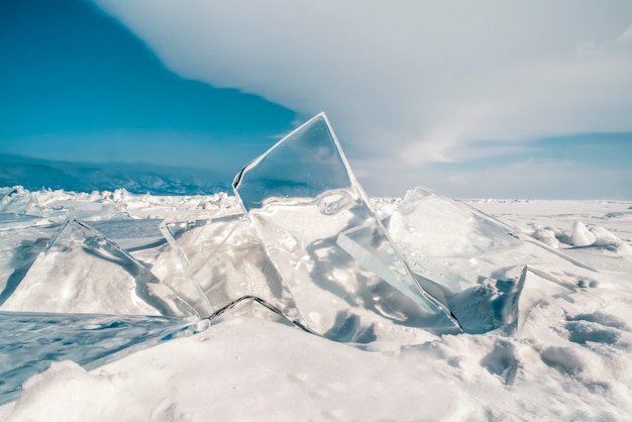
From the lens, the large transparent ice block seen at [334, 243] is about 132 cm away.
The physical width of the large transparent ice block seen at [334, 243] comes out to 36 cm.
